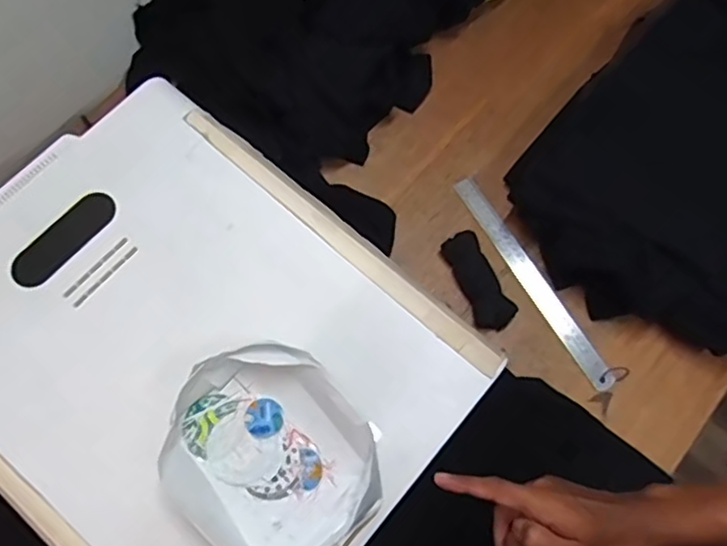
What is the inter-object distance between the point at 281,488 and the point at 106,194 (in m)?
0.35

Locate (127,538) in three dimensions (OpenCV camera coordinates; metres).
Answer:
(-0.208, 0.234, 0.544)

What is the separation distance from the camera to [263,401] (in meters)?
0.58

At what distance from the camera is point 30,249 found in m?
0.64

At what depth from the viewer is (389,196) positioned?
2.759ft

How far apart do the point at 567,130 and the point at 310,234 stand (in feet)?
1.49

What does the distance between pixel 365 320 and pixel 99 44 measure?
1.945 feet

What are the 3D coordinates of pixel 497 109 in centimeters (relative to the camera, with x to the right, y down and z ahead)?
(20.1, -24.5, 92.4)

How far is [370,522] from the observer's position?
1.770 ft

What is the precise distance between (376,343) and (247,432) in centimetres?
14.7

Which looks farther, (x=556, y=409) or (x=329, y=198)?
(x=329, y=198)

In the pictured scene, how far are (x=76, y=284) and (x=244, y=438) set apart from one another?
9.21 inches

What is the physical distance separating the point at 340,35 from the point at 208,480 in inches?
22.12

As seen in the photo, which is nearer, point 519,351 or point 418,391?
point 418,391

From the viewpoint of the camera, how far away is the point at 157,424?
576 mm

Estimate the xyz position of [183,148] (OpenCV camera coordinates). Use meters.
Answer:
(-0.195, -0.134, 0.671)

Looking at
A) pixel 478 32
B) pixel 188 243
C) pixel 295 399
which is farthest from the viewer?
pixel 478 32

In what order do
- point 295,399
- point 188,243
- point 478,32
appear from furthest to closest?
1. point 478,32
2. point 188,243
3. point 295,399

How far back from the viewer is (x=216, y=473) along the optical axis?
21.95 inches

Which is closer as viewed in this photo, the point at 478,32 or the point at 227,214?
the point at 227,214

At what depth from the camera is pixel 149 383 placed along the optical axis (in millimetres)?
589

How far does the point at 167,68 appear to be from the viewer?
899mm

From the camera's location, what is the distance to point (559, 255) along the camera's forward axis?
31.08 inches
